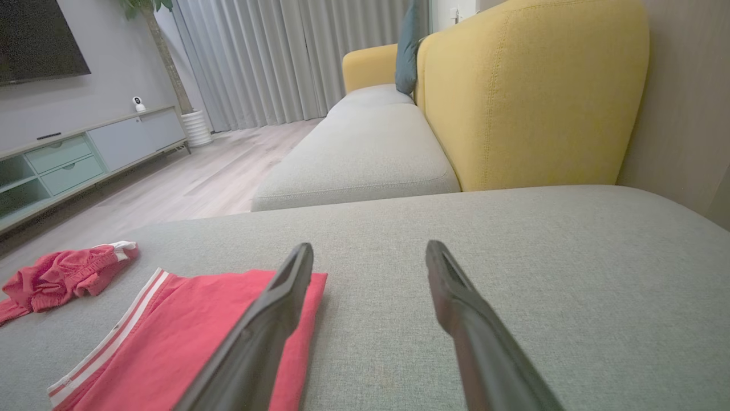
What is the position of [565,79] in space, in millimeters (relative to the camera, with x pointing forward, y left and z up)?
(485, -355, 264)

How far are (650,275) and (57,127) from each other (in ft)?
10.713

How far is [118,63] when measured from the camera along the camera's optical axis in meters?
2.522

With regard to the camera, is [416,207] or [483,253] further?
[416,207]

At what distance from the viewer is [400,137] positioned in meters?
0.918

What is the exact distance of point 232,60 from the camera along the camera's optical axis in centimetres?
346.2

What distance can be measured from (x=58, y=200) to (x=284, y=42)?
9.153 ft

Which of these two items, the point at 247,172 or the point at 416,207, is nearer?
the point at 416,207

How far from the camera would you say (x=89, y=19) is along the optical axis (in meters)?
2.242

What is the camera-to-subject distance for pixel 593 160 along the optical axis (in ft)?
1.823

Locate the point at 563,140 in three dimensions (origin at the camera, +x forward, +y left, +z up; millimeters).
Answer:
(536, -385, 171)

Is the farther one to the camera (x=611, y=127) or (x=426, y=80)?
(x=426, y=80)

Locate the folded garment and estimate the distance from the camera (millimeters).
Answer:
(194, 331), 262 millimeters

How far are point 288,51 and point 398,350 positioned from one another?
3979 millimetres

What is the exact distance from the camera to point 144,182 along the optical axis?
2.259m

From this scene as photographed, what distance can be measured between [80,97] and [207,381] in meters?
3.332

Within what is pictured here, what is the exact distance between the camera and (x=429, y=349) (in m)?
0.246

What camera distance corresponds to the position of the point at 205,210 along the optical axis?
1.569 metres
